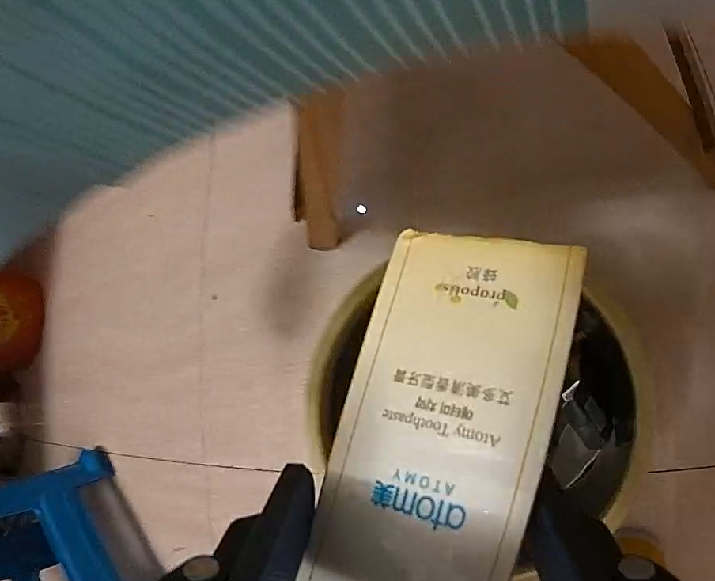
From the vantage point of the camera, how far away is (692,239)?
0.445 metres

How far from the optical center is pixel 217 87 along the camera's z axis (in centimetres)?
8.4

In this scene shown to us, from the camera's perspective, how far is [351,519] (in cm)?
10.5

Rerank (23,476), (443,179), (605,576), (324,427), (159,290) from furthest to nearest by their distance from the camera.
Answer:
(23,476) → (159,290) → (443,179) → (324,427) → (605,576)

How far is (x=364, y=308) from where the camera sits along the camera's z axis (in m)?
0.352

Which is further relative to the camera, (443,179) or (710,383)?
(443,179)

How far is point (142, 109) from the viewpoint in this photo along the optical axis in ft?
0.283

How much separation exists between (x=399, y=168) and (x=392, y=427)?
558mm

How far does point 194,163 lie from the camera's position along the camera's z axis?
0.843m

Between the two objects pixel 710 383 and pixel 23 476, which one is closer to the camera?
pixel 710 383

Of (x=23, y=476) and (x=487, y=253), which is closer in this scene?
(x=487, y=253)

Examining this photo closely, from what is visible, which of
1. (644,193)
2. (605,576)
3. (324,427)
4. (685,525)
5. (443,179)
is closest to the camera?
(605,576)

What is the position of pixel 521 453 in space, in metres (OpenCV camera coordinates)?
(0.036, 0.035, 0.097)

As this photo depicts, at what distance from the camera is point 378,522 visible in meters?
0.101

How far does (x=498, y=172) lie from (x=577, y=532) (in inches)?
21.05

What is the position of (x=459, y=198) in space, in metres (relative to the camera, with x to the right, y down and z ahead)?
(0.125, -0.116, 0.585)

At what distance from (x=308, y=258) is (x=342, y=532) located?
58.5 centimetres

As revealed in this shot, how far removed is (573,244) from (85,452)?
927 mm

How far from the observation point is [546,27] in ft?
0.228

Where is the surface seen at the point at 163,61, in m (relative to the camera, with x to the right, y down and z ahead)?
(-0.034, -0.040, 0.072)

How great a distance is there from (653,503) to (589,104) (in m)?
0.483

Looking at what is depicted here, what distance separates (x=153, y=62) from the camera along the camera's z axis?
7.2cm

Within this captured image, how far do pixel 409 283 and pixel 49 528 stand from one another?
85.7 centimetres
